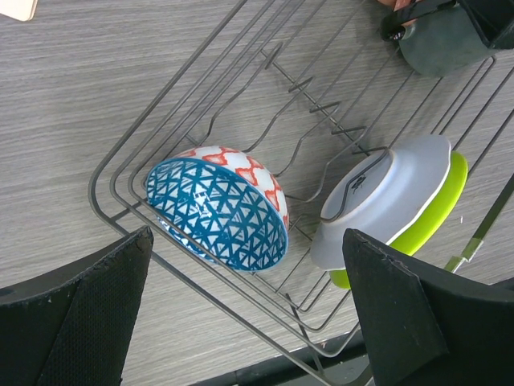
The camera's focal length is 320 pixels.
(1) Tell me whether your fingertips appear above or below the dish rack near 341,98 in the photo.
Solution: In the photo, the fingertips are below the dish rack near 341,98.
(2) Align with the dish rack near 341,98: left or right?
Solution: It's right for the dish rack near 341,98.
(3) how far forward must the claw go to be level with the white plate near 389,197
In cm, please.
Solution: 6.0 cm more.
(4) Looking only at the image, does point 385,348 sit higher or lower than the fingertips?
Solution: In the image, point 385,348 appears lower than the fingertips.
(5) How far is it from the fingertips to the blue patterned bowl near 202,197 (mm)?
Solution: About 144 mm straight-line.
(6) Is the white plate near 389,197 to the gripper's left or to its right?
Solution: Right, I think.
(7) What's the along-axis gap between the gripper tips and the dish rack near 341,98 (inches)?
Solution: 8.5 in forward.
